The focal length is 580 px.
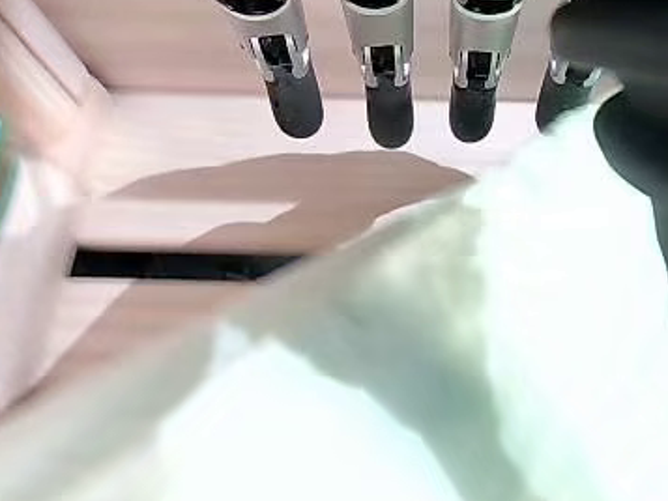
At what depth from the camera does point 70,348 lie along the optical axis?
0.262 metres

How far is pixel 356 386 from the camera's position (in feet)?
0.513

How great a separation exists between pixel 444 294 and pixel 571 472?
6.1 centimetres

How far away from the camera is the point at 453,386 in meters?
0.153

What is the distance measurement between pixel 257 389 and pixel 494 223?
0.079 meters

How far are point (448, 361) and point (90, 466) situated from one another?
0.302ft

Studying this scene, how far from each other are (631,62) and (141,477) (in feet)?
0.478

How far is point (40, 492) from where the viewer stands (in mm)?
157

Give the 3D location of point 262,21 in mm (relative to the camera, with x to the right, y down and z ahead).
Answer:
(-15, -51, 137)

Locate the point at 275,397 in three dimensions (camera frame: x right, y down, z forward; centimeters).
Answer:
(-1.4, 3.8, 15.7)

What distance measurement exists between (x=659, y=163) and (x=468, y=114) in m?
0.118

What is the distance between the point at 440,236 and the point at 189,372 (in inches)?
3.02

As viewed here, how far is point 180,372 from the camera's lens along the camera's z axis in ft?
0.543

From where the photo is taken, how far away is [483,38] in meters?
0.141

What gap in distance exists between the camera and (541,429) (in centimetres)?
15.1

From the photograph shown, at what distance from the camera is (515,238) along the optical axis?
0.161 meters

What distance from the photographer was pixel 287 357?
15.9cm

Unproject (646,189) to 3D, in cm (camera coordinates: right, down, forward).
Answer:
(3.2, -0.6, 5.7)
